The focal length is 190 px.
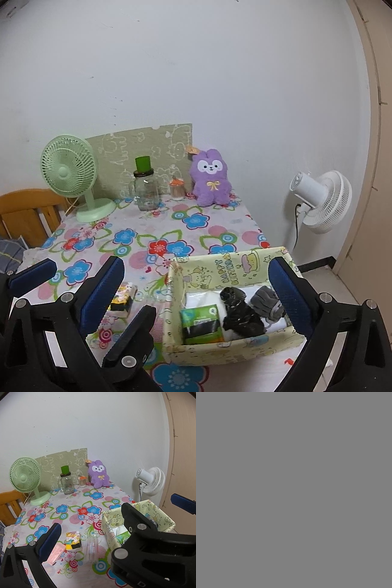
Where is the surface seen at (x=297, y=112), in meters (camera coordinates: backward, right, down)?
(-0.683, 0.451, -0.378)

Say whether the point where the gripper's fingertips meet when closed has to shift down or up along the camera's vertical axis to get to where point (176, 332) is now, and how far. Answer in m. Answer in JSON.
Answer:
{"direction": "down", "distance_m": 0.124}

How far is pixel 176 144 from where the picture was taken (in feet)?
2.321

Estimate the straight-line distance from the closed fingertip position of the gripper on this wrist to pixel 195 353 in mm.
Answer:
119

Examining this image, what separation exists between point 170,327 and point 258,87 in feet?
2.637

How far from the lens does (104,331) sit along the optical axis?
23.3 centimetres

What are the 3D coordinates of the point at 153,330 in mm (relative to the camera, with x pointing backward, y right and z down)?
(-244, -71, 224)

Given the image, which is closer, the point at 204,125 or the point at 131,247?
the point at 131,247

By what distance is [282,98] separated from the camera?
0.654 metres

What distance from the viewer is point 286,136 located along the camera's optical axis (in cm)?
72.4

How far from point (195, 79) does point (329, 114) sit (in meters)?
0.667

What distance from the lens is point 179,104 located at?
0.644 meters

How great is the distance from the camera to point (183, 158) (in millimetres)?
730

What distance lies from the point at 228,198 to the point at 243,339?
529mm

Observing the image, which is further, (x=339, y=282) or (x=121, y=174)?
(x=339, y=282)

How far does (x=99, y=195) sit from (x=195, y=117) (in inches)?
20.61

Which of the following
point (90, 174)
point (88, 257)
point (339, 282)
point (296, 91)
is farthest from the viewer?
point (339, 282)

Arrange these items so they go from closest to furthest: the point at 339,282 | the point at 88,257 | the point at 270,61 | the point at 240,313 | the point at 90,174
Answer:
1. the point at 240,313
2. the point at 88,257
3. the point at 90,174
4. the point at 270,61
5. the point at 339,282

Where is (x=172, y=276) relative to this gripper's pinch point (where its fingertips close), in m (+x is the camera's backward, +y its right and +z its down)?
(-0.121, -0.035, 0.071)

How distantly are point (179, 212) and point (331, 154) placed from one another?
2.717 feet

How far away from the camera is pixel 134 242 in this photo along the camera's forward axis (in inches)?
18.85

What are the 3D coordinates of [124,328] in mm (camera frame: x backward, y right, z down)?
(-244, -125, 228)

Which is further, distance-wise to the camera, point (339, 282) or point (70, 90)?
point (339, 282)

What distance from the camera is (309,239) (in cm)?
100.2

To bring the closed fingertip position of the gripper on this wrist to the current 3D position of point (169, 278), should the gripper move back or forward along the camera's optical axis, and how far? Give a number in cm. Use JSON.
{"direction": "forward", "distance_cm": 11.4}

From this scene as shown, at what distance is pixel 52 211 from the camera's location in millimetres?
715

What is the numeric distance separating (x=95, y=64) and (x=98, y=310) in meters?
0.825
